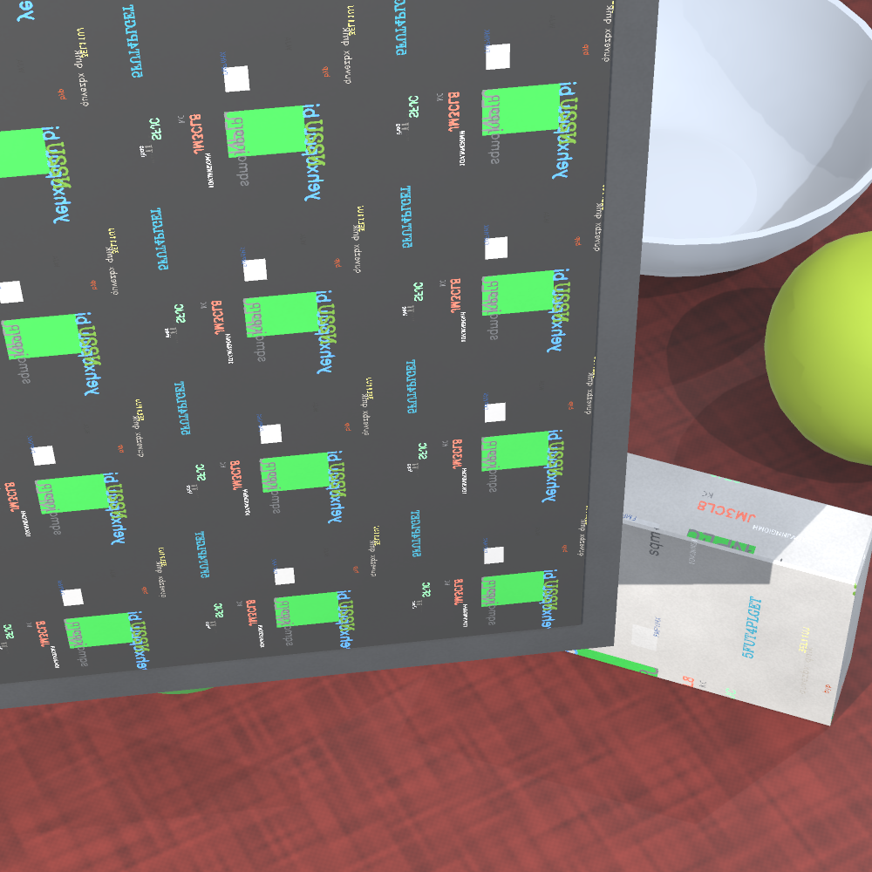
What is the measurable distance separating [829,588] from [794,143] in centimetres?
26.2

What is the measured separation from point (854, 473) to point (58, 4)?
42.0 cm

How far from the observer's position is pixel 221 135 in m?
0.468

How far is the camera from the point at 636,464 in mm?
702

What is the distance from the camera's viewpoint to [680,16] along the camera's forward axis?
909 mm

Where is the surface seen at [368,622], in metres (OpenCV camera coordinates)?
(-0.017, 0.046, 0.588)

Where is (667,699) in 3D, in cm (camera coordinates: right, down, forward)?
(7.1, 8.1, 73.0)

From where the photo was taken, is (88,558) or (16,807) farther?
(16,807)

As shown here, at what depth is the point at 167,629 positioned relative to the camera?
0.581 metres

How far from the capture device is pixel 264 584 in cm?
57.3

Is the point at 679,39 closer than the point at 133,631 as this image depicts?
No

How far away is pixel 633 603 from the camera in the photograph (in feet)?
2.340

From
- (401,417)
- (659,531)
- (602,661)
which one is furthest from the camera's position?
(602,661)

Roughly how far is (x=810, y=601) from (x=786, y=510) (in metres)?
0.027

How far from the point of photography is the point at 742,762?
0.714m

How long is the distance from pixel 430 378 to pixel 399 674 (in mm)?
230

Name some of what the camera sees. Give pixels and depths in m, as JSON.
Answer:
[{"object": "box", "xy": [737, 589], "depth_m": 0.691}]

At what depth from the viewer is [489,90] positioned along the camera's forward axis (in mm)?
467
